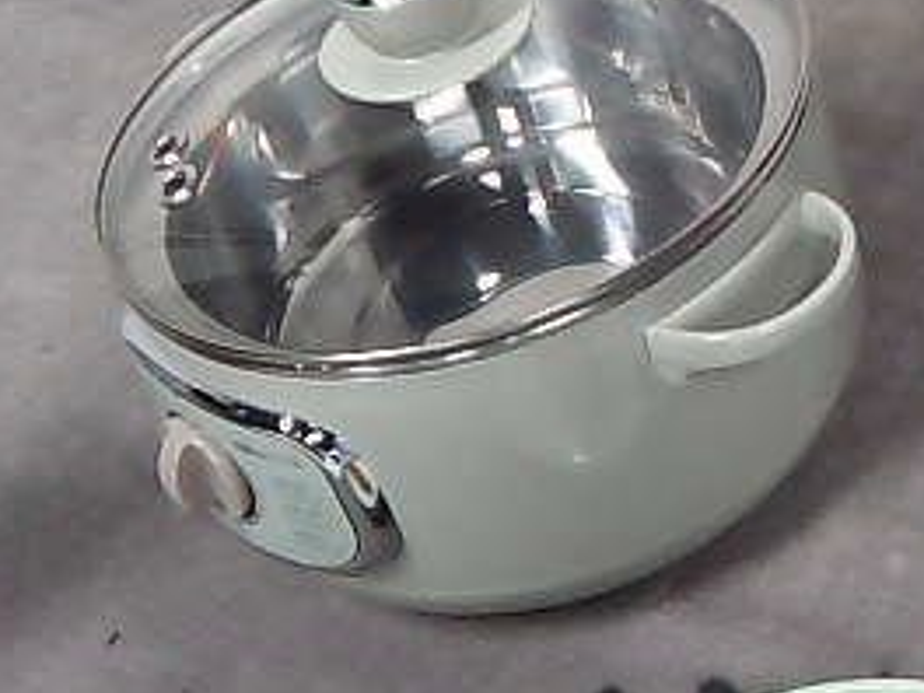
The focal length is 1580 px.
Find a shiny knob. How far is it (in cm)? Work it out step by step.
Position in the image: (204, 484)
Opposite edges: (161, 444), (246, 518)
Size in pixels = sqrt((246 - 161)**2 + (518 - 444)**2) = 113 px
Real size ~ 3.4 cm
Distance from the camera = focal length * real size / size in pixels = 1580 * 3.4 / 113 = 47.5 cm
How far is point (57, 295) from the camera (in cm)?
72.2
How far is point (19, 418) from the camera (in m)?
0.67
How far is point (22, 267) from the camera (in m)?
0.74
